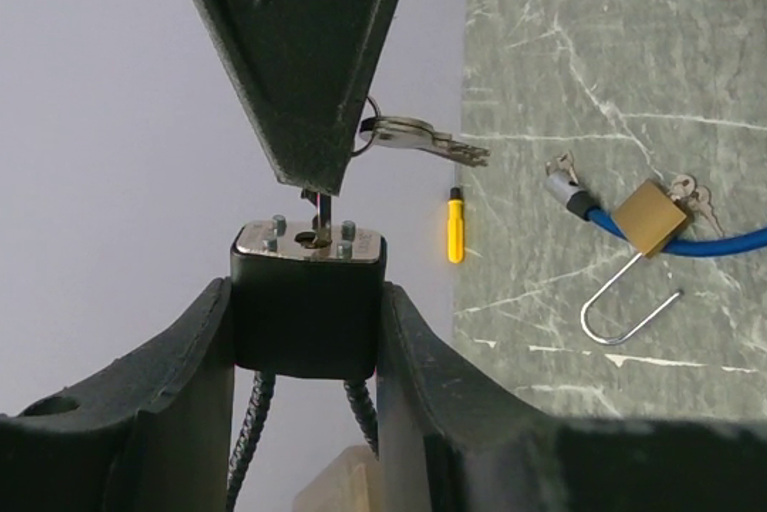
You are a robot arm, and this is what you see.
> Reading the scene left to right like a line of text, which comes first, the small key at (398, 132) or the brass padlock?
the small key
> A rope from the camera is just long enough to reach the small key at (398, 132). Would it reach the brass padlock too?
no
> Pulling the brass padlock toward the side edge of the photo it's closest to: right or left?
right
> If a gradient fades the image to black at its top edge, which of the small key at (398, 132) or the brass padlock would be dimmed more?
the small key
